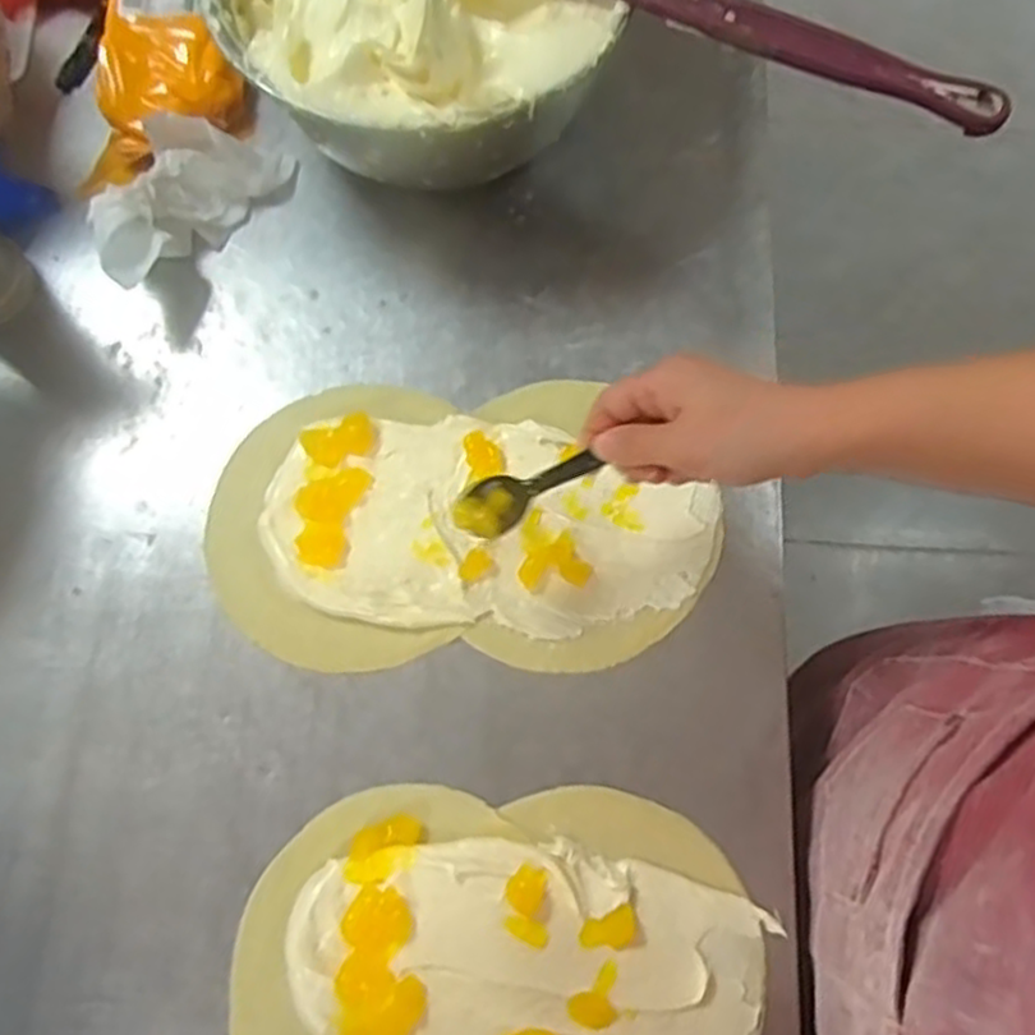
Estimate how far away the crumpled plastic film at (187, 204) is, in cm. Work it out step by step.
Edge pixels: (106, 275), (245, 141)
Real span ≈ 12.5 cm
Span in the image = √((245 - 106)² + (275 - 141)²) = 193 px
Focal length ≈ 890 px
Depth = focal length × real span / span in the image = 890 × 12.5 / 193 = 57.6 cm
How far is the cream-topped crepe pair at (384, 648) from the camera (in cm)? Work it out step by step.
Edge pixels: (204, 528), (725, 525)
Real span ≈ 30.9 cm
Span in the image = √((725 - 204)² + (528 - 525)²) = 521 px
Depth = focal length × real span / span in the image = 890 × 30.9 / 521 = 52.8 cm
